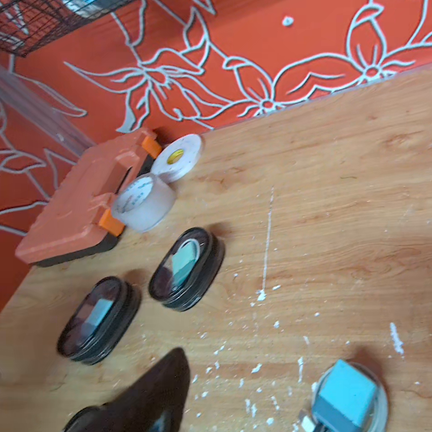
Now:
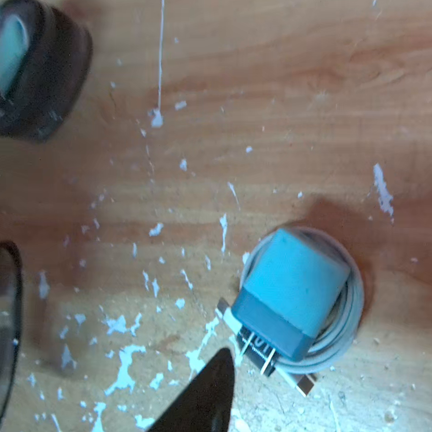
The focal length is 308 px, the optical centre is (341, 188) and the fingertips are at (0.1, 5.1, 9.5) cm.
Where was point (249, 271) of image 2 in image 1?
[317, 393]
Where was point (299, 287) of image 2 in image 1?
[352, 394]
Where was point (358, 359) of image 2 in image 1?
out of view
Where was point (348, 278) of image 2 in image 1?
[378, 396]
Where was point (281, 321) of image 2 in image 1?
[340, 416]
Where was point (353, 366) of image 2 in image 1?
out of view
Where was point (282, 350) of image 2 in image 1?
out of view
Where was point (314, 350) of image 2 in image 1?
out of view
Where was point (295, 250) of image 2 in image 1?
[349, 372]
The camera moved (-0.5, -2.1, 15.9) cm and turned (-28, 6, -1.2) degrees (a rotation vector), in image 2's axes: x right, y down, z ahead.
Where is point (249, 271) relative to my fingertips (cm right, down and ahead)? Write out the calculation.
Match in image 1: (317, 393)
Lens distortion: small, but non-square pixels can throw off triangulation
Depth ≈ 17.6 cm
Right of the camera ≈ -5.3 cm
Down from the camera ≈ 4.5 cm
From the fingertips = (right, down, depth) - fingertips = (-5.3, 4.5, 17.6) - (0.1, 5.1, 9.5) = (-5.4, -0.6, 8.1) cm
If I closed now, would that point be between the fingertips? no
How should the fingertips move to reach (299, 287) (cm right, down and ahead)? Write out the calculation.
Match in image 1: (352, 394)
Lens distortion: small, but non-square pixels can throw off triangulation
Depth ≈ 14.2 cm
Right of the camera ≈ -1.9 cm
Down from the camera ≈ 4.3 cm
From the fingertips = (right, down, depth) - fingertips = (-1.9, 4.3, 14.2) - (0.1, 5.1, 9.5) = (-2.0, -0.8, 4.7) cm
If I closed now, would that point be between the fingertips? no
